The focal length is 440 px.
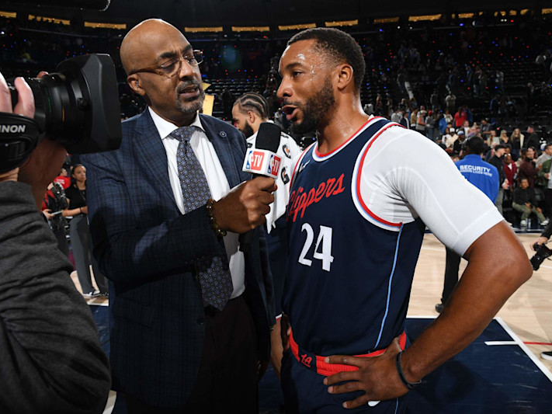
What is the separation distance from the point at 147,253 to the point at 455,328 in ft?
3.01

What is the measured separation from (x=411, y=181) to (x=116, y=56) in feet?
73.5

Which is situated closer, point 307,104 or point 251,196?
point 251,196

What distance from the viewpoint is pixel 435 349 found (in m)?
1.19

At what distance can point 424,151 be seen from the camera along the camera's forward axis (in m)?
1.24

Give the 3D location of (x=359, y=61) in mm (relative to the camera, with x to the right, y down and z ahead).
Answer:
(323, -558, 1670)

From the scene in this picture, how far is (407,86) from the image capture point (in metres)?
17.7

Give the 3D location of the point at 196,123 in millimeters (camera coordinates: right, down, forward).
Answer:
(-322, -336, 1767)

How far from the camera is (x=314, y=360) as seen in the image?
55.4 inches

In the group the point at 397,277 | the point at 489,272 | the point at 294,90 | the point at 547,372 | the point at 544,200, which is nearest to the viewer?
the point at 489,272

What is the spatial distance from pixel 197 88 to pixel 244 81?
70.8ft

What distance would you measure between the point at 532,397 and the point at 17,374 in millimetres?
3343

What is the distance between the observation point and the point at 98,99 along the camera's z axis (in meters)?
0.86

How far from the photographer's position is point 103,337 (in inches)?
159

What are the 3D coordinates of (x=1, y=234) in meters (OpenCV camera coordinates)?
(-0.41, 0.04, 0.67)

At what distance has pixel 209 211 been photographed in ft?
4.39

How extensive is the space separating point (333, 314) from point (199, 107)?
0.95 metres

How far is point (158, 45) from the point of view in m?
1.69

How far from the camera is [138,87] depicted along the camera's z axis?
69.7 inches

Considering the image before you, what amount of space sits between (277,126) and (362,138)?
29cm

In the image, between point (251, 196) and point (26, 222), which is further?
point (251, 196)

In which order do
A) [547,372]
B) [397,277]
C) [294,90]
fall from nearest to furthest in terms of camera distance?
1. [397,277]
2. [294,90]
3. [547,372]
